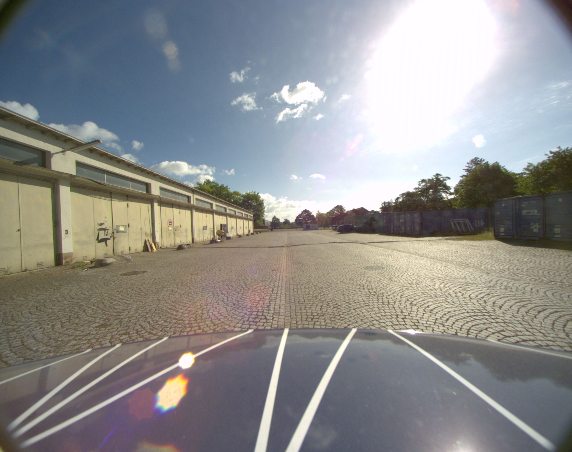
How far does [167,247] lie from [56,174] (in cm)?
873

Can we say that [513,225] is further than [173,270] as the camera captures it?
Yes

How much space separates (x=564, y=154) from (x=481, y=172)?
16228mm

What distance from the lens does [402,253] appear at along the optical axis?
10.5 metres

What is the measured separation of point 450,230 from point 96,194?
26.9 metres

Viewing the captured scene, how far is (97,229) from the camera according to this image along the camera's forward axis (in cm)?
1035

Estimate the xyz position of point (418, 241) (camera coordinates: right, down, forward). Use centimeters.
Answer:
(1020, 101, 1560)

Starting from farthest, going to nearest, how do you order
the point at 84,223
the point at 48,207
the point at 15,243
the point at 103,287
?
the point at 84,223, the point at 48,207, the point at 15,243, the point at 103,287

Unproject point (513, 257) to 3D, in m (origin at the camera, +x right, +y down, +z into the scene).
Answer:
(8.95, 1.16, 7.94)

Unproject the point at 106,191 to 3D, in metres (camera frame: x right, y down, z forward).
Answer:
(-9.73, -1.96, 10.79)

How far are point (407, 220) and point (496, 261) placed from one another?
1635cm

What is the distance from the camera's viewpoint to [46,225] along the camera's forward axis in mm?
8168

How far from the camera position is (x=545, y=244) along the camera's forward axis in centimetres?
1052

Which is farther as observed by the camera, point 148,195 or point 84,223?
point 148,195

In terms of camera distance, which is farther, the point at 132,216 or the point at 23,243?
the point at 132,216

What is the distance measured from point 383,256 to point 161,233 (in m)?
15.4

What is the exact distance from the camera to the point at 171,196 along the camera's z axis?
17.3m

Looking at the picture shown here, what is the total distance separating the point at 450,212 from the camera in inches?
803

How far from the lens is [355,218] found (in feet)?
128

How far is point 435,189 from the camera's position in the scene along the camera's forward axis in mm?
48795

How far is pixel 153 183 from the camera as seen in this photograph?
14569mm

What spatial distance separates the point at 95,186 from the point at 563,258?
19.8 meters

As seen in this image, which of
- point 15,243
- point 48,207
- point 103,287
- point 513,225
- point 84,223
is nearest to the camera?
point 103,287
